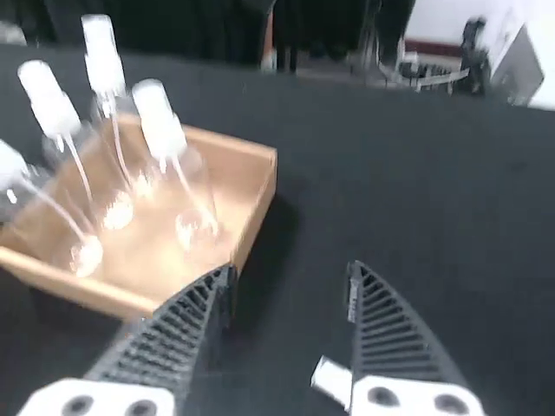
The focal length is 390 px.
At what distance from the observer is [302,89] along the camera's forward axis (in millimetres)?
394

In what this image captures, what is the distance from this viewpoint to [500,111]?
1.211 ft

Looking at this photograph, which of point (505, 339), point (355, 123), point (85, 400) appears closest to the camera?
point (85, 400)

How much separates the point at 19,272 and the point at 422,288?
288 millimetres

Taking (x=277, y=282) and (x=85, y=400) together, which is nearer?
(x=85, y=400)

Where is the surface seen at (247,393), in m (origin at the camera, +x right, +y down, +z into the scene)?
(-0.016, 0.120, 0.251)

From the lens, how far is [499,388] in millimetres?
249

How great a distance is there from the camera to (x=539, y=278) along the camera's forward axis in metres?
0.286

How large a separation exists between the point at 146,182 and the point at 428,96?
27.7cm

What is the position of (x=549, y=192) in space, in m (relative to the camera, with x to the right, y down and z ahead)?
(0.226, -0.010, 0.322)

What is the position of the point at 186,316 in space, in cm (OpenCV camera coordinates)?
(-2.2, 2.9, 10.0)

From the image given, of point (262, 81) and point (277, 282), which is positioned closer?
point (277, 282)

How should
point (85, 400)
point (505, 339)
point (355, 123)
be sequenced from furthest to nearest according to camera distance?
1. point (355, 123)
2. point (505, 339)
3. point (85, 400)

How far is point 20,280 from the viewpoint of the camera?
11.57 inches

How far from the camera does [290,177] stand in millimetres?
337

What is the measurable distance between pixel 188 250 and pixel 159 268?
0.081 ft

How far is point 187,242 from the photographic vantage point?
0.307m

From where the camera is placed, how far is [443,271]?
0.949 feet

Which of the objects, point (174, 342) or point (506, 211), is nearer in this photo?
point (174, 342)

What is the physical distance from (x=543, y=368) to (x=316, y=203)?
18.9 centimetres

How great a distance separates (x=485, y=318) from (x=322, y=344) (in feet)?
0.375

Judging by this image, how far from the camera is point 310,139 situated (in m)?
0.358

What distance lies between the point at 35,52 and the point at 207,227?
0.304 meters
